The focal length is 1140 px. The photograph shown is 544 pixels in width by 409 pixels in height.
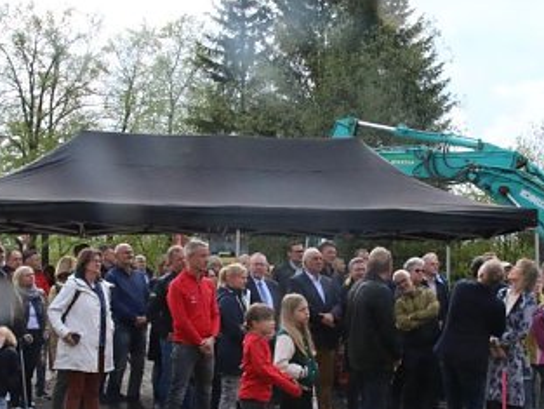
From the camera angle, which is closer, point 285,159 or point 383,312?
point 383,312

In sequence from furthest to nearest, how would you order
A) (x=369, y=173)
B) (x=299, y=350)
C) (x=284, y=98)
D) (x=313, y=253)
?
1. (x=284, y=98)
2. (x=369, y=173)
3. (x=313, y=253)
4. (x=299, y=350)

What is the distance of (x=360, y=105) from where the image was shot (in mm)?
35449

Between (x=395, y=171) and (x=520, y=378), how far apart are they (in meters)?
4.75

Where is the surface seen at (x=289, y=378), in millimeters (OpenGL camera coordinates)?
(134, -1331, -8678)

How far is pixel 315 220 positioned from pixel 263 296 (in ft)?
5.53

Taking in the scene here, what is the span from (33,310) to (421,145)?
417 inches

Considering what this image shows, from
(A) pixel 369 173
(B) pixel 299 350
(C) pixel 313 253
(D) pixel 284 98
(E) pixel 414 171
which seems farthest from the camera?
(D) pixel 284 98

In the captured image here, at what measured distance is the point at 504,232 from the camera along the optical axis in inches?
552

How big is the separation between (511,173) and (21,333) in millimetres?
11214

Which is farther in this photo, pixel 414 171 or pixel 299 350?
pixel 414 171

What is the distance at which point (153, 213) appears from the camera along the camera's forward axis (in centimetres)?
1321

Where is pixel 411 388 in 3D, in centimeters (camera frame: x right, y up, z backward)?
(152, -202, -1237)

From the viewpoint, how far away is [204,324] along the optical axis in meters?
10.1

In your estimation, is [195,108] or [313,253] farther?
[195,108]

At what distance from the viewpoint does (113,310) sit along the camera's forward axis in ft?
41.1

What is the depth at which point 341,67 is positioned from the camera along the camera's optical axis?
1438 inches

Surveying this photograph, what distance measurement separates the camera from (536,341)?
11918 mm

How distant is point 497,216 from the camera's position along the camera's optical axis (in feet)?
44.8

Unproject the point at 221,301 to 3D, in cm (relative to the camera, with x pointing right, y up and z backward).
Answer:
(-47, -91, -1061)

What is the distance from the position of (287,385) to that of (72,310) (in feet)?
8.11

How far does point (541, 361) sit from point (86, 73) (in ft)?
122

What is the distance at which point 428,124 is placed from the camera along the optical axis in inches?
1437
